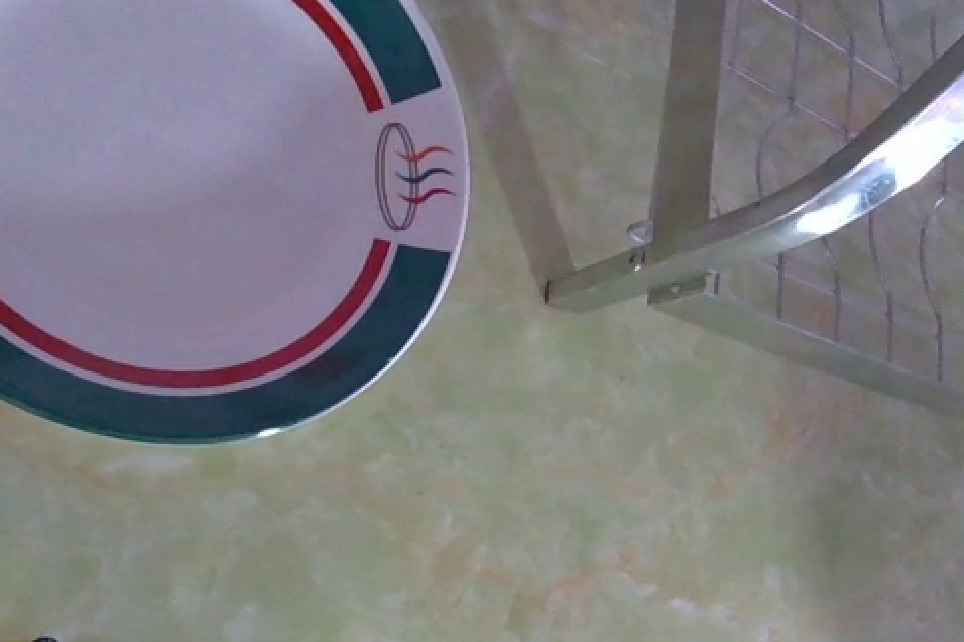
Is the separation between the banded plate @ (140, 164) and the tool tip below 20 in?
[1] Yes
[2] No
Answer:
[1] Yes
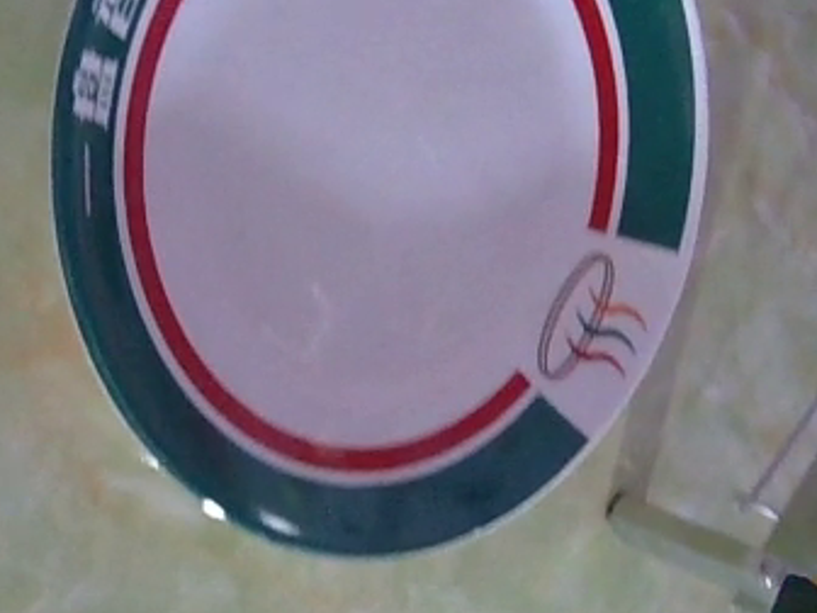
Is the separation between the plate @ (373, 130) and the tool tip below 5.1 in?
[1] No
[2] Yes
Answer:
[1] No
